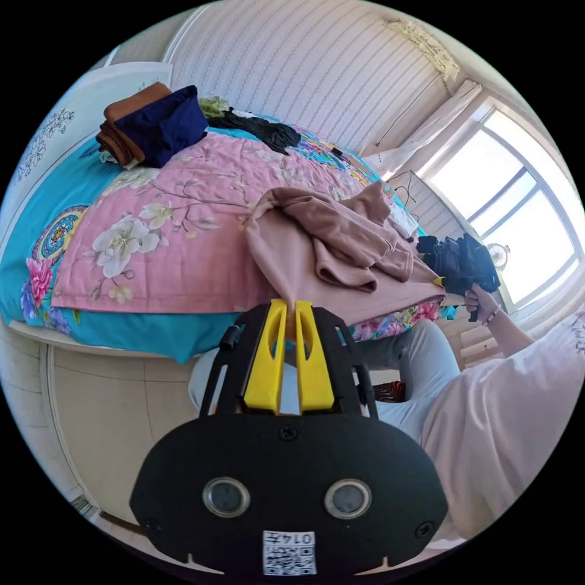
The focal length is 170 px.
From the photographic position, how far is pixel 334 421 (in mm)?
48

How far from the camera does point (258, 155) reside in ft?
1.84

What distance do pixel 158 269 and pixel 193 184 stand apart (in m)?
0.28

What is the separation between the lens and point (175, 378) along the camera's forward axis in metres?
0.64

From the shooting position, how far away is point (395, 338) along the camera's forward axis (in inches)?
25.24

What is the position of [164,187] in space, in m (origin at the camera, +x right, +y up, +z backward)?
(-0.325, 0.274, -0.297)

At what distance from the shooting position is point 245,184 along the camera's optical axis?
0.43m

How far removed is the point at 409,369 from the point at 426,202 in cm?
227.7

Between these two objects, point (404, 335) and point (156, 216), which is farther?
point (404, 335)

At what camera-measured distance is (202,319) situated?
270 mm

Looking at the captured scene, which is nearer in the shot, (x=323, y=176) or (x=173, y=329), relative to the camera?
(x=173, y=329)

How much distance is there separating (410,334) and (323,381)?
704 mm

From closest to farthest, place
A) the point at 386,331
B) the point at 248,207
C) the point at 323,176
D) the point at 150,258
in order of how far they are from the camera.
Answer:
1. the point at 150,258
2. the point at 248,207
3. the point at 386,331
4. the point at 323,176

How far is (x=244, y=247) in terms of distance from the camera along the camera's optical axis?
0.33 metres

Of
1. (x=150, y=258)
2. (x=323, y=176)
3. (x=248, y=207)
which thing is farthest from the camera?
(x=323, y=176)

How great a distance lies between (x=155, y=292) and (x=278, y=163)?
2.289 feet

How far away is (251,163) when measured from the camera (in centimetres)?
50.7

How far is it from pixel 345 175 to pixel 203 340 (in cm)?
120.0

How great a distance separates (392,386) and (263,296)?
19.21 inches

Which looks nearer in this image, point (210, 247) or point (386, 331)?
point (210, 247)

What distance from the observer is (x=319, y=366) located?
0.07m

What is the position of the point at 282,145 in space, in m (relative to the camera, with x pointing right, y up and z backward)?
(-0.069, 0.853, -0.733)

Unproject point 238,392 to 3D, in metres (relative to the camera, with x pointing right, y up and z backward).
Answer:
(-0.023, -0.039, -0.062)
